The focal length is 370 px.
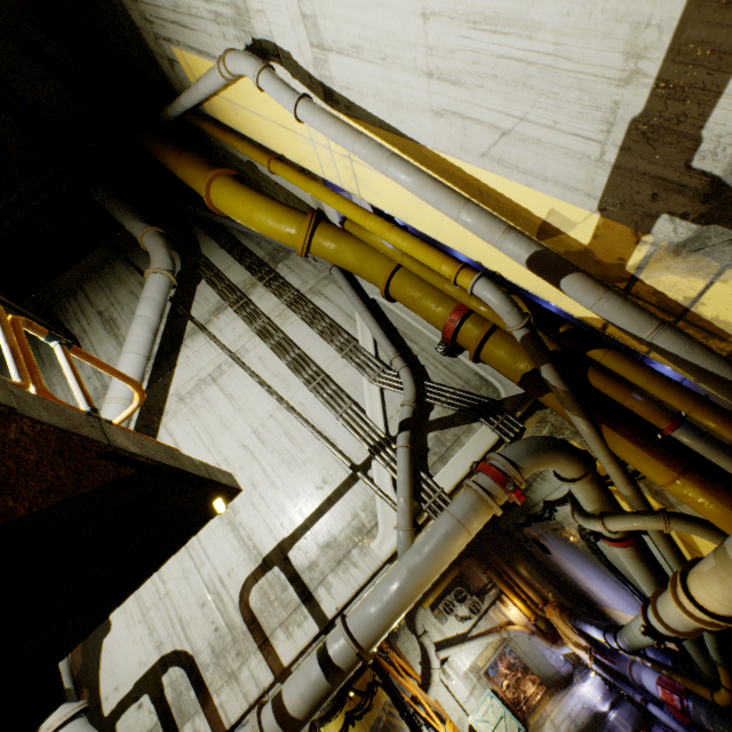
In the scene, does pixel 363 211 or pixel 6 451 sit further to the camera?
pixel 363 211

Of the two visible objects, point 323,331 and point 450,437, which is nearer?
point 450,437

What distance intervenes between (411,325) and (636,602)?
10317 mm

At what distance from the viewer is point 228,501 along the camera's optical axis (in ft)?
10.7

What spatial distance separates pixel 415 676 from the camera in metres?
18.6

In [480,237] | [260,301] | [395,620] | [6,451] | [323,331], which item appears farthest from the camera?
[260,301]

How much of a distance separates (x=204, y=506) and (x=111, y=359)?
297 inches

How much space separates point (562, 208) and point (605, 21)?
1.33 m

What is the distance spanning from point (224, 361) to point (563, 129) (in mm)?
7123

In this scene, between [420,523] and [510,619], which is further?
[510,619]

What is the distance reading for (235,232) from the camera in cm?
1002

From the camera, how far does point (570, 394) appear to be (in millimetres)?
4770

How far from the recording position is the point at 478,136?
3.46 metres

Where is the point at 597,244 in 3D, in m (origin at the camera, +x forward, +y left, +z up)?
(3.31, -2.09, 1.10)

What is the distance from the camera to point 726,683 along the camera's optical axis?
21.6 feet

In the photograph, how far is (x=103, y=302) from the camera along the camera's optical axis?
9867mm

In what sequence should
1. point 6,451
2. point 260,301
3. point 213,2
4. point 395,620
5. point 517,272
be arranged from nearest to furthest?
point 6,451 → point 517,272 → point 395,620 → point 213,2 → point 260,301

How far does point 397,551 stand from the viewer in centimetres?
561

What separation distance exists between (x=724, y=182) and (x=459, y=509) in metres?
4.31

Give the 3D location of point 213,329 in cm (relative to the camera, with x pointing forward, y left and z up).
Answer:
(850, 355, 84)

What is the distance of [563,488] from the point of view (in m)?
8.29

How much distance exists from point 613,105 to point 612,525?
5455 mm

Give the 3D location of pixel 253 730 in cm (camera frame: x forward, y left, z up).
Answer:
(440, 135, -438)
